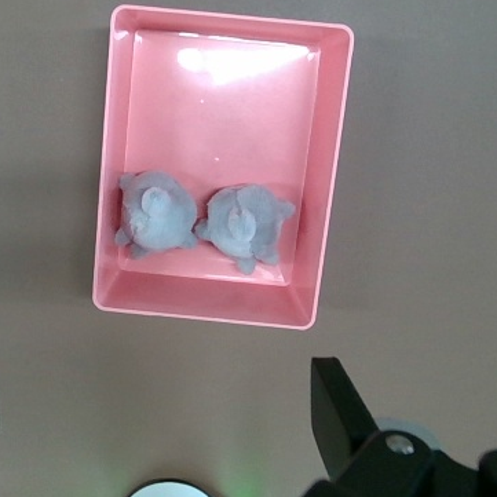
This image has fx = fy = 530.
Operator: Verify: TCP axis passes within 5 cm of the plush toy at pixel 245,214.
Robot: no
